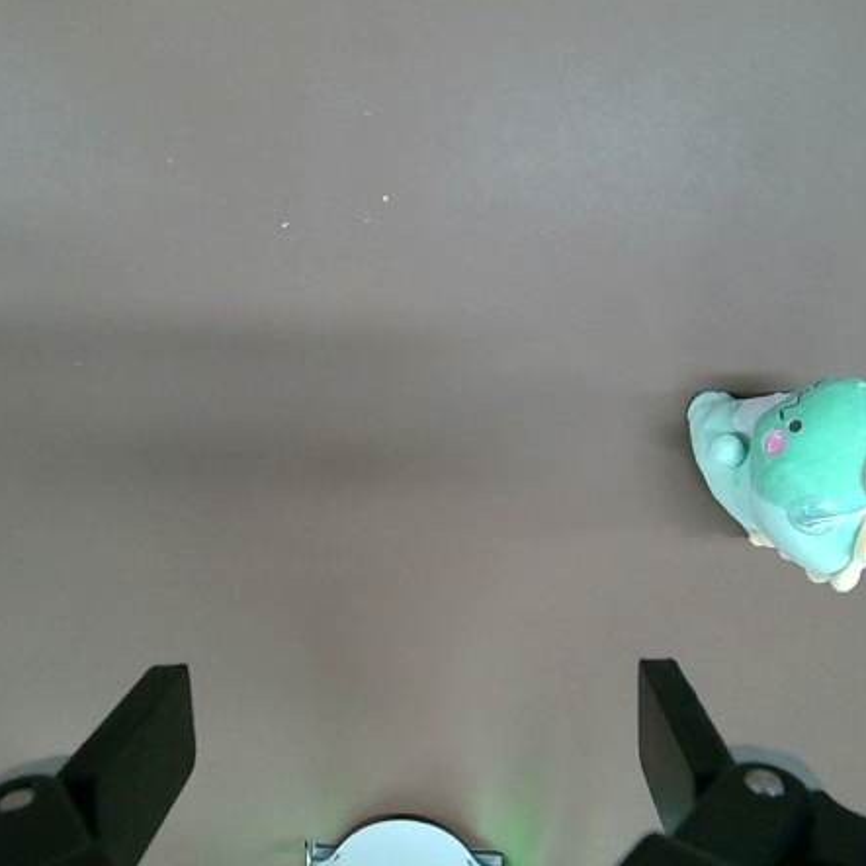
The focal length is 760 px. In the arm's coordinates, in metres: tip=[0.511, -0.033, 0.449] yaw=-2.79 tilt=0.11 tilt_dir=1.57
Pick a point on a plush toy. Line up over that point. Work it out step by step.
Plush toy: at (816, 466)
Spot straight below the gripper: (467, 353)
Error right in the picture ≈ 0.212 m
Error up in the picture ≈ -0.044 m
Picture right, in the arm's axes = (cos(yaw), sin(yaw)) = (cos(-2.79), sin(-2.79)) = (-0.939, -0.344)
Picture up, in the arm's axes = (-sin(yaw), cos(yaw)) = (0.344, -0.939)
Move = error right × picture right + error up × picture up = 0.212 × (-0.939, -0.344) + (-0.044) × (0.344, -0.939) = (-0.214, -0.032) m
New position = tip + move = (0.511, -0.033) + (-0.214, -0.032) = (0.297, -0.065) m
Distance to move = √((-0.214)² + (-0.032)²) = 0.216 m
Lined up already (within 0.02 m)? 0.216 ≥ 0.02, so no
